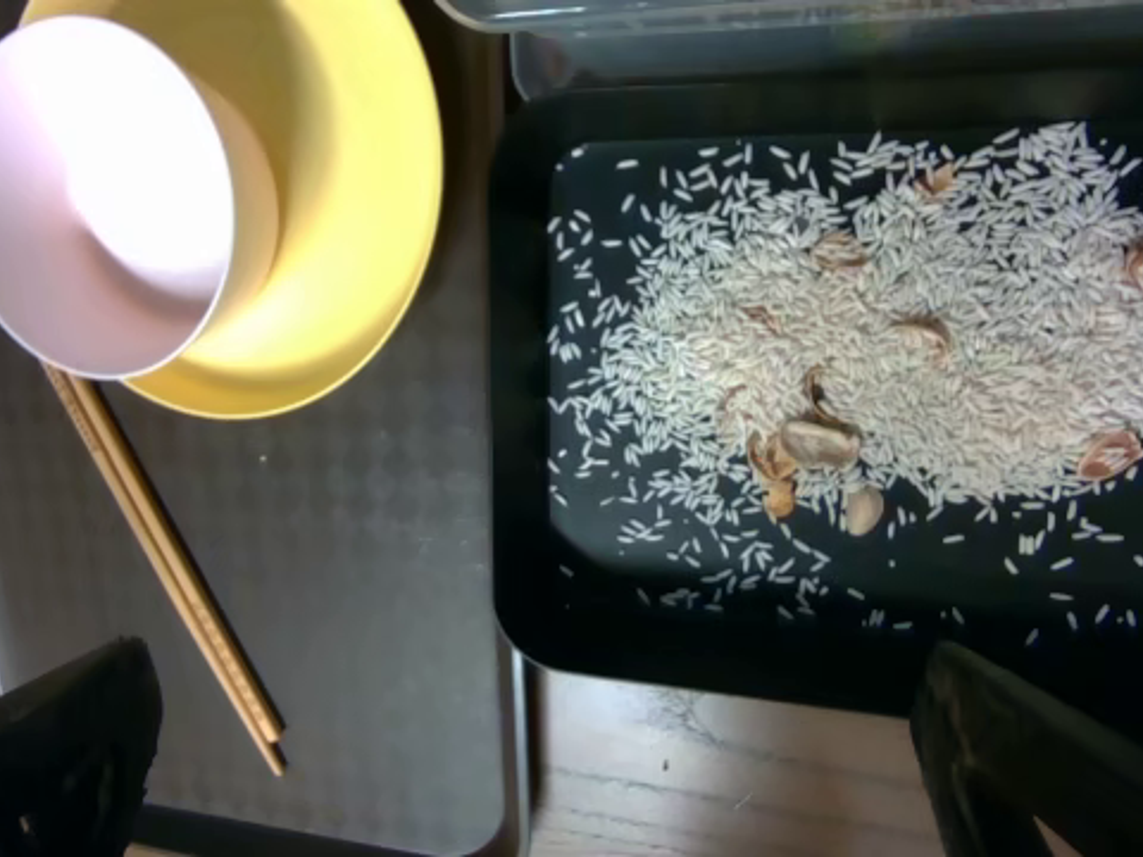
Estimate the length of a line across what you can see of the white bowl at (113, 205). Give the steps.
Physical size ≈ 11.4 cm
Edge pixels: (1, 326), (192, 82)
Size in pixels = √((192 − 1)² + (326 − 82)²) = 310 px
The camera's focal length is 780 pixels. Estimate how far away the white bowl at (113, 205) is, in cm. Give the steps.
Depth = focal length × physical size / size in pixels = 780 × 11.4 / 310 = 28.7 cm
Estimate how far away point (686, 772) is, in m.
0.307
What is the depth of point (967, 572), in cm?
25.8
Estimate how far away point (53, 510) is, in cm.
35.8
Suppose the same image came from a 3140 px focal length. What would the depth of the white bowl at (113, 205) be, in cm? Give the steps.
Depth = focal length × physical size / size in pixels = 3140 × 11.4 / 310 = 115.5 cm
